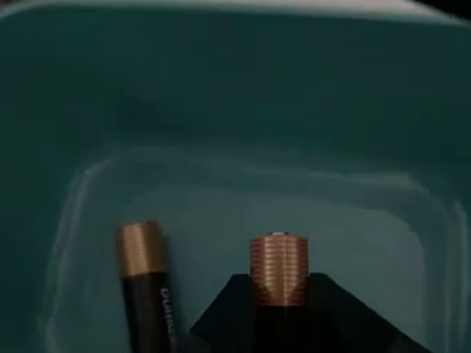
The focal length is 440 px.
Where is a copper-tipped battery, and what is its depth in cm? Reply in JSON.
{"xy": [141, 258], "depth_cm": 13.4}
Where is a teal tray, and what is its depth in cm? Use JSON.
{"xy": [417, 141], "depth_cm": 13.2}
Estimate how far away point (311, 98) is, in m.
0.124
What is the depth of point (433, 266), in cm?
13.8
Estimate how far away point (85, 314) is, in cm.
14.0
